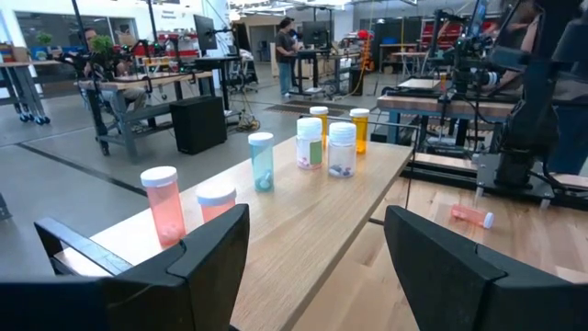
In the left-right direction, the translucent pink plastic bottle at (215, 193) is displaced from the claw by 67 mm to the left.
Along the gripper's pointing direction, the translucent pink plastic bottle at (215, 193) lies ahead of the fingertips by 94 mm.
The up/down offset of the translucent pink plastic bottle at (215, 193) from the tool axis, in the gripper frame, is 33 mm down.
